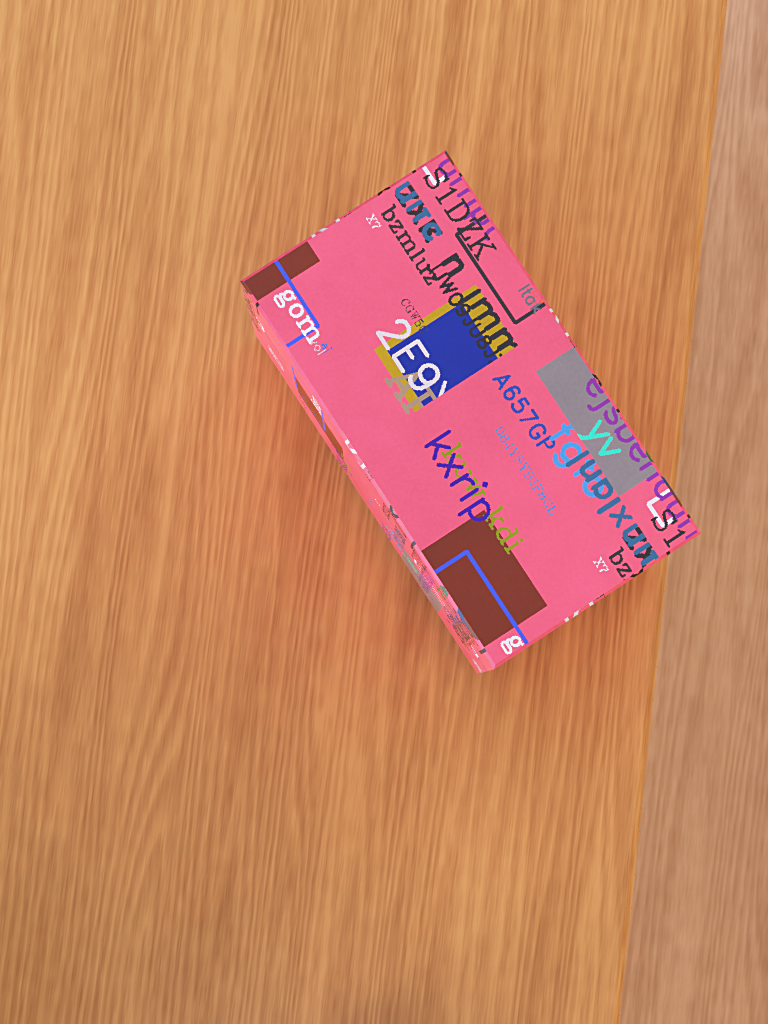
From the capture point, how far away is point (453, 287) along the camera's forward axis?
20.12 inches

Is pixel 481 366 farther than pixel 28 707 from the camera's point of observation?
No

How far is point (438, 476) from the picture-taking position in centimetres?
50.6

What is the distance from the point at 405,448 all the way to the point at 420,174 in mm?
70

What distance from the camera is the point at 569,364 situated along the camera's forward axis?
0.509m

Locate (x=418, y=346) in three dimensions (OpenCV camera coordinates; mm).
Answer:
(9, -41, 509)

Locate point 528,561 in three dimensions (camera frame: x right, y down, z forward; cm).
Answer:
(3.6, 1.2, 50.5)

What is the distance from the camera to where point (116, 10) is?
0.598 metres

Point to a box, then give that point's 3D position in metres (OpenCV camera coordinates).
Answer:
[464,413], at (0.020, -0.025, 0.508)

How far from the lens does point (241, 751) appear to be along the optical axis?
1.895 feet

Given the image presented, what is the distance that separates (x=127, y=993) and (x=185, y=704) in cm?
8.2

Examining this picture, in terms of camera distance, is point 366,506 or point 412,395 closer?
point 412,395

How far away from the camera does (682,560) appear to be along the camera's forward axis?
58.15 inches

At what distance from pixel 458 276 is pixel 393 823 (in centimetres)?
16.2

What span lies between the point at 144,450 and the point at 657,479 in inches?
6.23

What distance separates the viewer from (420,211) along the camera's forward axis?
0.513 metres

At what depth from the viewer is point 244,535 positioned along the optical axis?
0.583 meters
